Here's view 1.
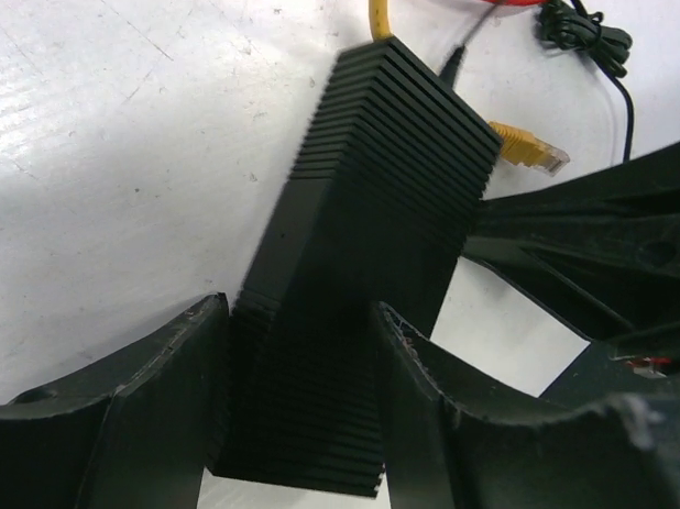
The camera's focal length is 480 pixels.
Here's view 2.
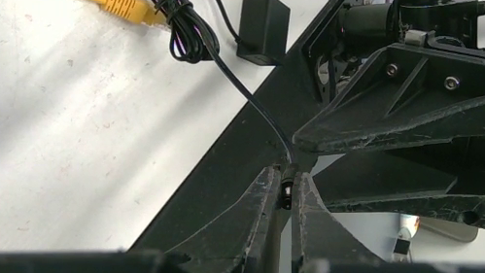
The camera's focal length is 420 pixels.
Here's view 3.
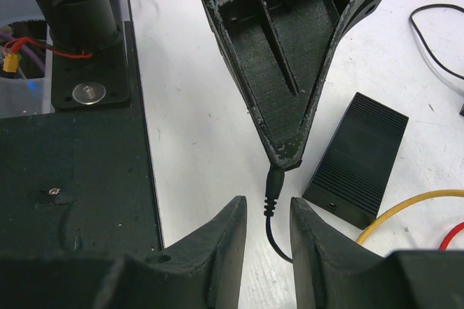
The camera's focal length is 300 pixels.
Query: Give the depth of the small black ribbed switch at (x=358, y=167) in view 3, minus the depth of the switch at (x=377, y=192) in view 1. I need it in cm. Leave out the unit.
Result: 13.9
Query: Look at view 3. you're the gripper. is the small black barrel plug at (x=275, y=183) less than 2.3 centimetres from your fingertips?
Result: yes
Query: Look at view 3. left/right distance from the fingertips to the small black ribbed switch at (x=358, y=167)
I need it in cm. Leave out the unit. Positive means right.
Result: 8.4
